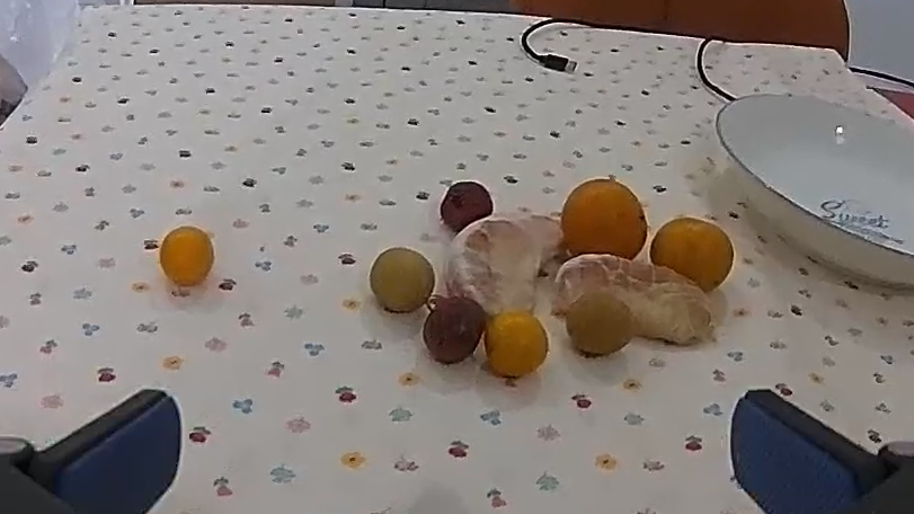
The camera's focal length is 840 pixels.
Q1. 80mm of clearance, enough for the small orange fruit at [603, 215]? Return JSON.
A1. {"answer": true}

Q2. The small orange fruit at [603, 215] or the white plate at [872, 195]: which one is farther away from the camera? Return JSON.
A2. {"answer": "white plate"}

